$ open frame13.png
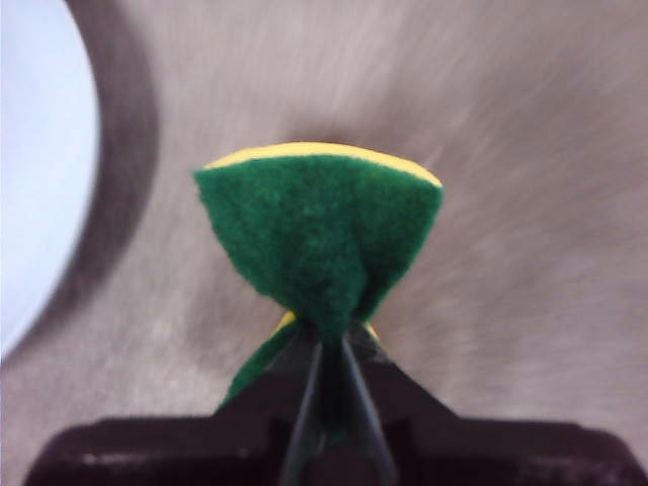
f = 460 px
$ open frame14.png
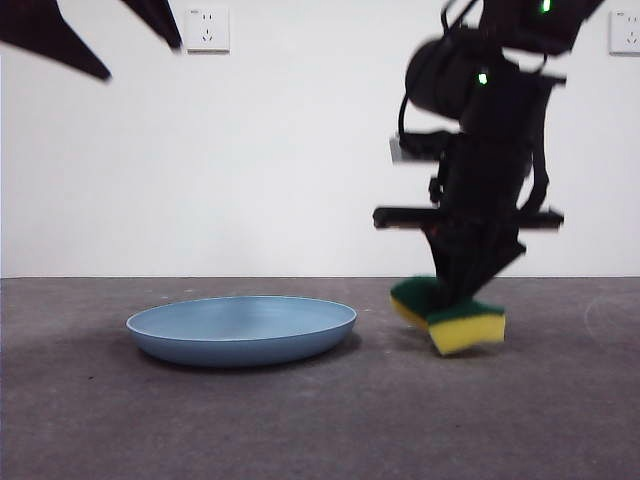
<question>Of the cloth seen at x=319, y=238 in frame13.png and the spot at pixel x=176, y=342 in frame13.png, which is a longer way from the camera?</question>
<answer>the spot at pixel x=176, y=342 in frame13.png</answer>
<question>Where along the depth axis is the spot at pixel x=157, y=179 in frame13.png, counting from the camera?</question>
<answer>about 16.8 cm</answer>
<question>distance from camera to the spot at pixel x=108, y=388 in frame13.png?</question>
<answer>about 16.2 cm</answer>
